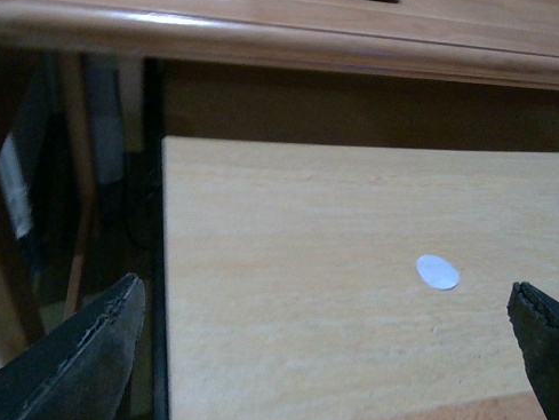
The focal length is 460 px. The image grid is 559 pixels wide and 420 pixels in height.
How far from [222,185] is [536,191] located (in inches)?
9.12

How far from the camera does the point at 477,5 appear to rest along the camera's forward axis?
0.360m

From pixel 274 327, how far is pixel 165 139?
0.464 ft

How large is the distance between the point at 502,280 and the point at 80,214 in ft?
2.933

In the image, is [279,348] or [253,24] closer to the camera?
[279,348]

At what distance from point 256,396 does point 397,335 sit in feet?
0.247

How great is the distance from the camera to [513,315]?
3.98 inches

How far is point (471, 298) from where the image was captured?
0.244 meters

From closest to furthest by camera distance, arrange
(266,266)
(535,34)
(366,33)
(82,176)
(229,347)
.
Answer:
(229,347) < (266,266) < (366,33) < (535,34) < (82,176)

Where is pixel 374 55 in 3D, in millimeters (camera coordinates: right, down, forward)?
(57, -92, 270)

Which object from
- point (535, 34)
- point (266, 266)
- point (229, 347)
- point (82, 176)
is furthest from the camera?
point (82, 176)

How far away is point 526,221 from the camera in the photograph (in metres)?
0.303

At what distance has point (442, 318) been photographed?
22.9cm

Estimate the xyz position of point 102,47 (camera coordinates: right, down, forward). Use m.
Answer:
(-0.090, -0.083, 0.231)

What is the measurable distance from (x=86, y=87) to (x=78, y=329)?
0.816 meters

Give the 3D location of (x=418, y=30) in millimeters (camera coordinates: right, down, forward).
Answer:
(91, -117, 293)

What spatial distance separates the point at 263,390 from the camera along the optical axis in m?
0.182

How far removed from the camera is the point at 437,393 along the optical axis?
19.8 centimetres

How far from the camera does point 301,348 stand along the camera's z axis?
20.0 centimetres

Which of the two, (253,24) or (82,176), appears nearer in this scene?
(253,24)

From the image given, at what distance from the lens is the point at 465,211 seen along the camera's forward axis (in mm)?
297

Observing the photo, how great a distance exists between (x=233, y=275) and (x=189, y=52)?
0.121 metres
